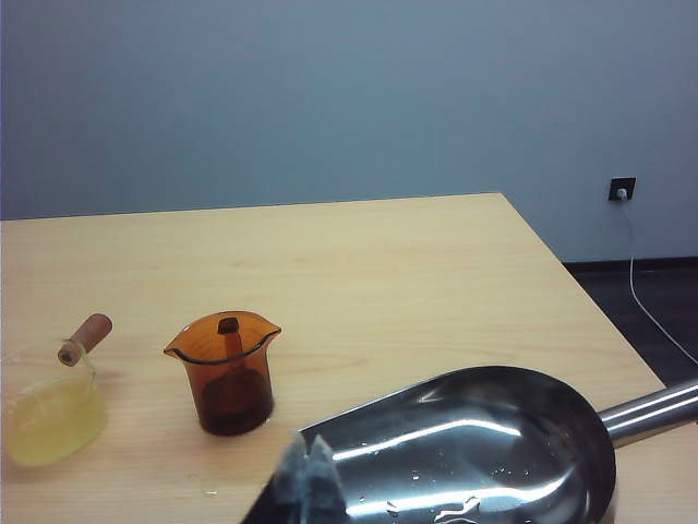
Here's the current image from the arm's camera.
Find the depth of the steel scoop near (x=480, y=437). Give it in meters.
The steel scoop near (x=480, y=437) sits about 0.27m away.

Find the depth of point (x=606, y=104). Give it in meters.
Point (x=606, y=104) sits about 1.79m away.

Find the depth of point (x=636, y=280). Give it in meters.
Point (x=636, y=280) sits about 2.05m away.

Find the depth of point (x=219, y=396). Give it in meters.
Point (x=219, y=396) sits about 0.31m away.

